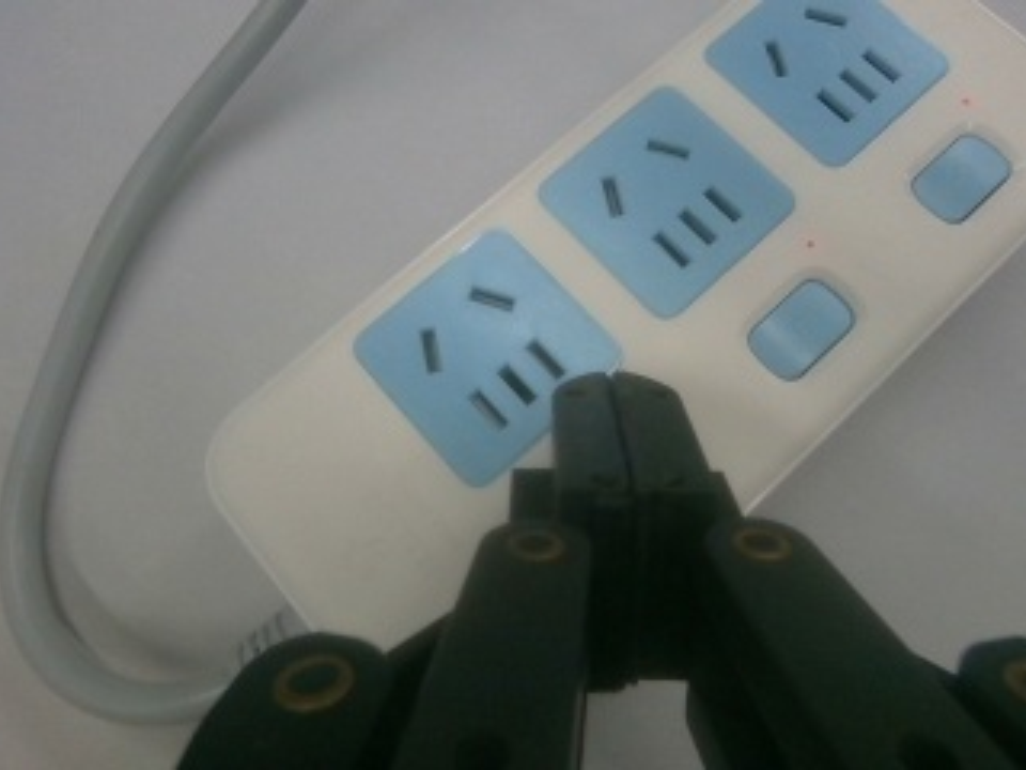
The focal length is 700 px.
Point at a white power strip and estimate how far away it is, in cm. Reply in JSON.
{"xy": [758, 226], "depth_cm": 12.3}
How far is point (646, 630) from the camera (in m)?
0.079
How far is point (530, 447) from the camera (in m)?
0.114
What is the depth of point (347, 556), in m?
0.111
